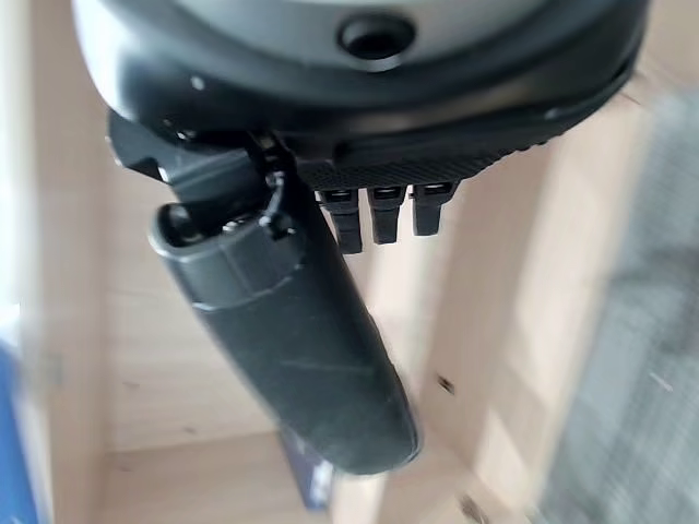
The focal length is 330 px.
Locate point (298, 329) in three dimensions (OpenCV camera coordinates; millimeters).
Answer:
(-10, 11, 66)

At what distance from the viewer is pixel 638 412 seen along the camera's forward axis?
0.566 meters

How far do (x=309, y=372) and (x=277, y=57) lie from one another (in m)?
0.057

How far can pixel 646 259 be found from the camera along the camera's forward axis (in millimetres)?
564

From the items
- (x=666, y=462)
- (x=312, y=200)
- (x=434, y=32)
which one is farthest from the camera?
(x=666, y=462)

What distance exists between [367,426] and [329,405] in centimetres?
1.2

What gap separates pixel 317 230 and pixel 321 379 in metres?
0.033

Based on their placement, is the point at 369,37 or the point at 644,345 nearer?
the point at 369,37

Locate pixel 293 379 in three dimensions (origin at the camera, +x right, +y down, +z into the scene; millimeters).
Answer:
(-12, 23, 72)

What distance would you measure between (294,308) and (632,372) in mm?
738

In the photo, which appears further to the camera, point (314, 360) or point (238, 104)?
point (314, 360)

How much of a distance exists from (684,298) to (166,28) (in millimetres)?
736

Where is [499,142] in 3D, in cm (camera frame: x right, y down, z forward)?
(2.6, -2.2, 5.7)

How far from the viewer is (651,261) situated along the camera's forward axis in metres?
0.557

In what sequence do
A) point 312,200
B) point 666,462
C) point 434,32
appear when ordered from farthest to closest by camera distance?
point 666,462
point 312,200
point 434,32

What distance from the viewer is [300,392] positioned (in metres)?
0.074

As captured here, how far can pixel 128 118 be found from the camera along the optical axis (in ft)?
0.170

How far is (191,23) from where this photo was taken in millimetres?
40

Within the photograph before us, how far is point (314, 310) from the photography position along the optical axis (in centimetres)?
6.5

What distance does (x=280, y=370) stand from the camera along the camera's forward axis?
2.76 inches

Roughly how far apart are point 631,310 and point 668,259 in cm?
10.1

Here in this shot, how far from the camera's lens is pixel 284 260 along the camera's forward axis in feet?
0.198

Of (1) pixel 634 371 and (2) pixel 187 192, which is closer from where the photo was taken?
(2) pixel 187 192
